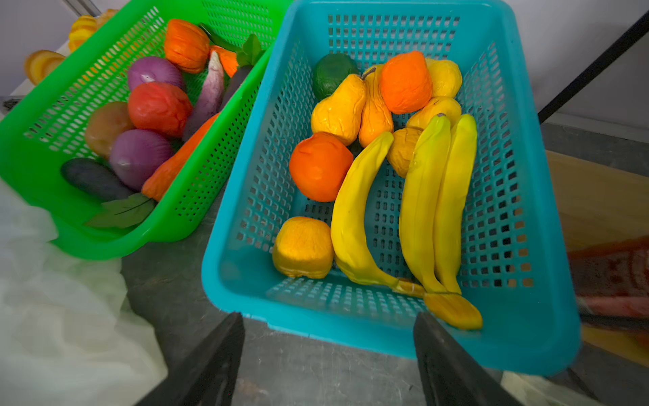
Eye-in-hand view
forward gripper travel left to the teal basket seen at (526, 246):
8 cm.
TCP lateral offset to the teal basket seen at (526, 246):
Right 16 cm.
